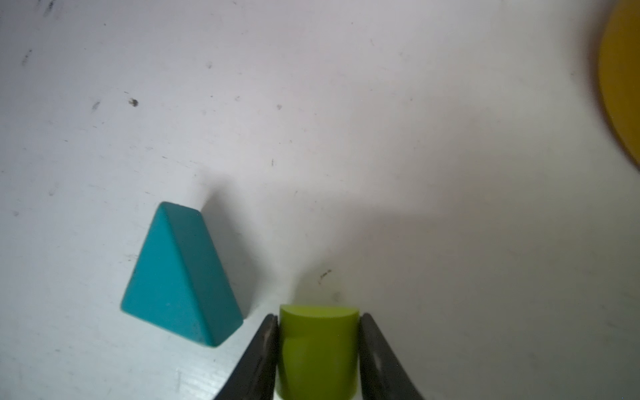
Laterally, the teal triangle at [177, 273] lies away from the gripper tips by 5.5 cm to the left.
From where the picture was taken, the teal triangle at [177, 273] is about 8.6 cm away.
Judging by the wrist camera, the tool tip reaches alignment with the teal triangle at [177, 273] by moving up.
